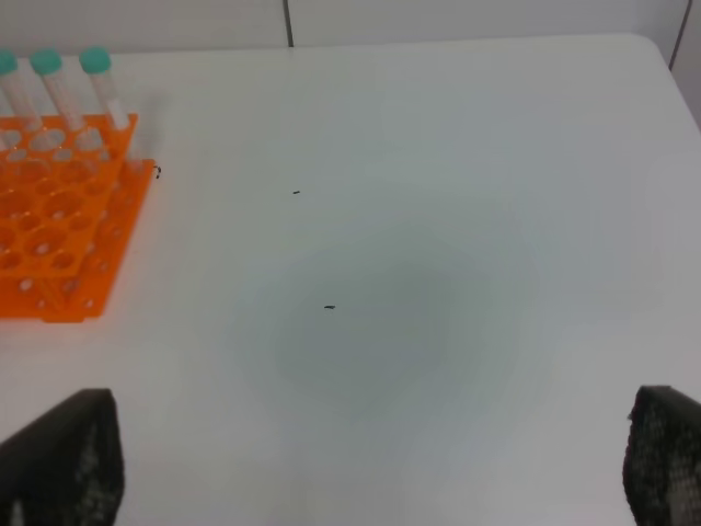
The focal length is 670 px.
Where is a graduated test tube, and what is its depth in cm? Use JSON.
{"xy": [95, 63], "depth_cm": 47.4}
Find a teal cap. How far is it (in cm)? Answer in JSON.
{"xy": [45, 60], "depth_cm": 47.5}
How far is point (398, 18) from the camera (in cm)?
68.6
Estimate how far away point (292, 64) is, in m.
0.674
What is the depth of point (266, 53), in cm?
68.9
